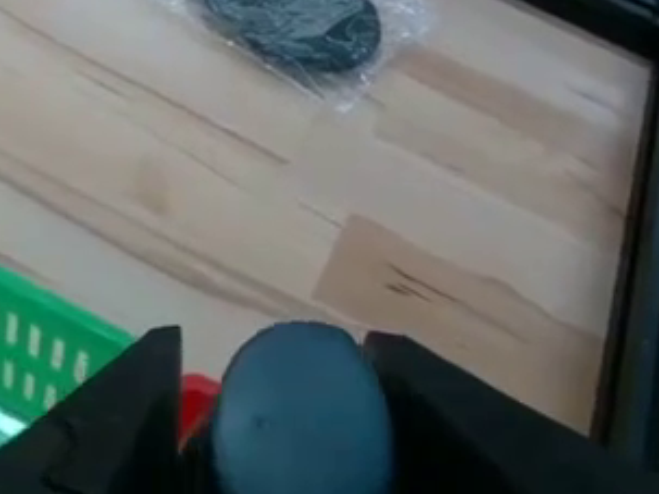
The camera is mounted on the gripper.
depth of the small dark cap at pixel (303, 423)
~8.1cm
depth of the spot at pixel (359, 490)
~7.9cm
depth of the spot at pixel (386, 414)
~8.8cm
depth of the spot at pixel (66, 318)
~16.1cm
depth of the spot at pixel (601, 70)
~38.1cm
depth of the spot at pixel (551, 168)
~33.3cm
